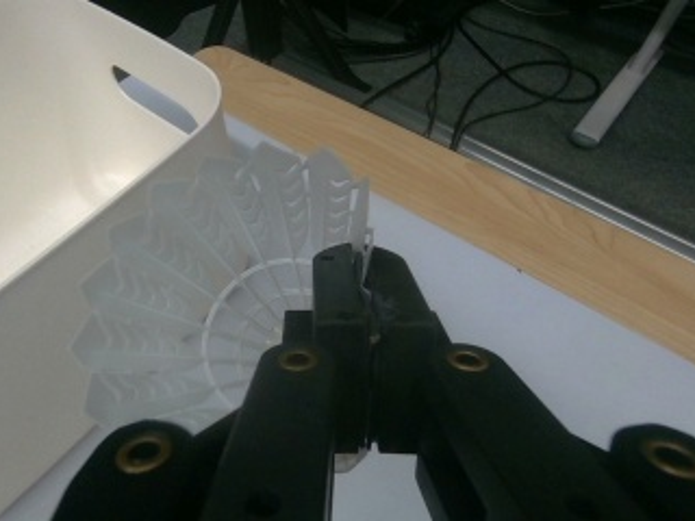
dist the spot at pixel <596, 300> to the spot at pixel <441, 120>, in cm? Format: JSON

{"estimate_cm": 109.5}

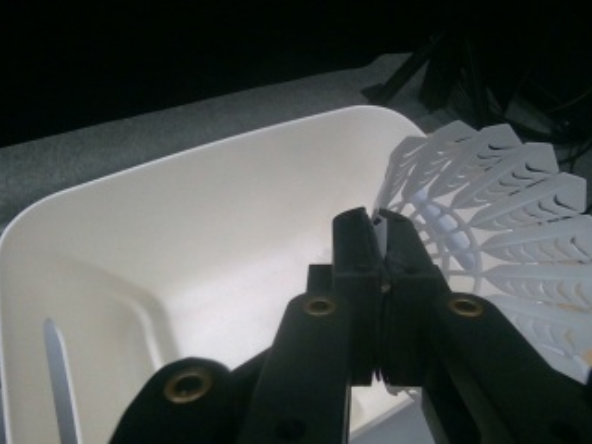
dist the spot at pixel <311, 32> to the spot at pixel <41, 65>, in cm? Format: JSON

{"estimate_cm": 72.4}

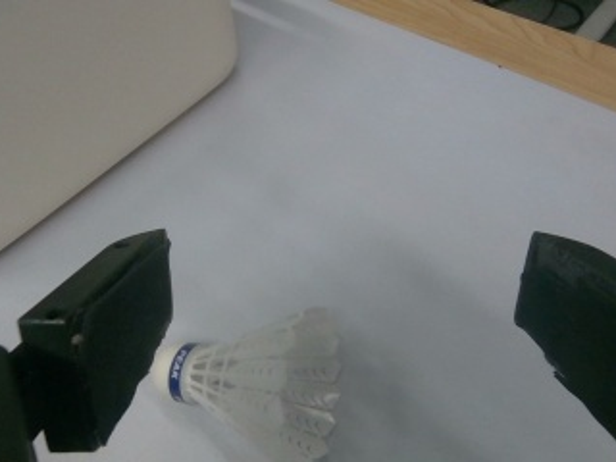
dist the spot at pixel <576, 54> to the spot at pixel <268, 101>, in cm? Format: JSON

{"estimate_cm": 24.9}

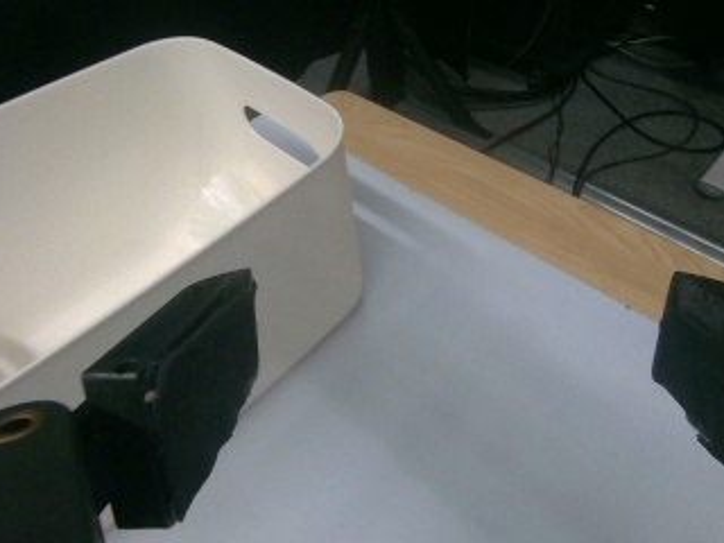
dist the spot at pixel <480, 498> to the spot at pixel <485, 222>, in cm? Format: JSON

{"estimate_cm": 23.4}

